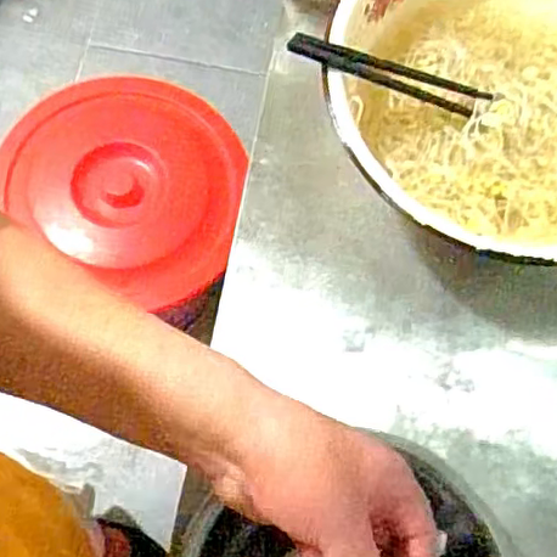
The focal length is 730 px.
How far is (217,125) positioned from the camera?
1077mm

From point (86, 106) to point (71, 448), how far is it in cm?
60.1

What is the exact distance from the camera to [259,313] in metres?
0.579

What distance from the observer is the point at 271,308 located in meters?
0.579

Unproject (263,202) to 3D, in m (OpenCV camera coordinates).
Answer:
(-0.013, -0.062, 0.593)

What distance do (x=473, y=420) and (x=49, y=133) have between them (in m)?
0.765

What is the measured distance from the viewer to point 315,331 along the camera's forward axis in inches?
22.74

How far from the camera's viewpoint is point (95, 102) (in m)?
1.079

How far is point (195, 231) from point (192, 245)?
21 mm

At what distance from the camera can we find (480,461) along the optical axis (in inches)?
21.74

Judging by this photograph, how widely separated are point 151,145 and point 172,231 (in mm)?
133

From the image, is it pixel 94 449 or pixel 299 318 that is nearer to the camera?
pixel 299 318

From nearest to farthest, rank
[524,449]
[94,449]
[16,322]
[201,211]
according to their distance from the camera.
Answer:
[16,322] → [524,449] → [201,211] → [94,449]

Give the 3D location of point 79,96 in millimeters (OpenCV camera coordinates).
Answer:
(-298, -272, 1092)

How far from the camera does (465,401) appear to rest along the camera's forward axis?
561mm

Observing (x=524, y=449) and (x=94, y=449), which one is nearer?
(x=524, y=449)

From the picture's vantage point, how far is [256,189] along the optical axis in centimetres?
59.5

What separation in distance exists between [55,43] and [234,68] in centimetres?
40.6

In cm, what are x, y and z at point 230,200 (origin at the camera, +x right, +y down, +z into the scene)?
(-6.9, -11.2, 104.0)

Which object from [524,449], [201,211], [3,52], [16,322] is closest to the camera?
[16,322]

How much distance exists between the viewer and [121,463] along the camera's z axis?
1.306 meters

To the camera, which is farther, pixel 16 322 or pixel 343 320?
pixel 343 320

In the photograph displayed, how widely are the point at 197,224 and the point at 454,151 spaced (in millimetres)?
531
